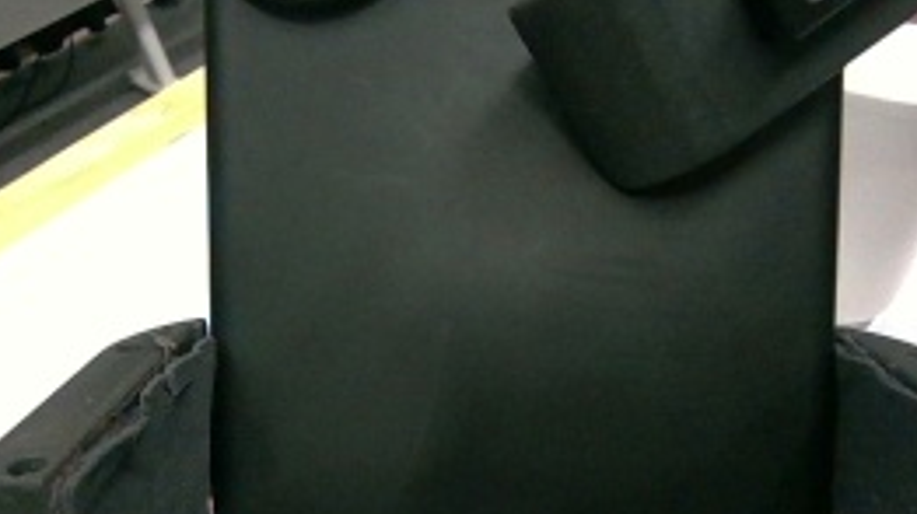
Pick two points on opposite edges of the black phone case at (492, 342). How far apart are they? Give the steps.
Physical span: about 6.6 cm
Edges: (222, 342), (827, 342)
Span in the image = 827 - 222 = 605 px
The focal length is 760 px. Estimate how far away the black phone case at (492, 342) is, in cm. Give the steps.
Distance from the camera = focal length * physical span / span in the image = 760 * 6.6 / 605 = 8.3 cm
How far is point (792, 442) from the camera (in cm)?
8.1
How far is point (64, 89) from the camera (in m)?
1.888
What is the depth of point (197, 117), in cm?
47.4
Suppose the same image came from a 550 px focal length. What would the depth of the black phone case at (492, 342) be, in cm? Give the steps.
Distance from the camera = focal length * physical span / span in the image = 550 * 6.6 / 605 = 6.0 cm
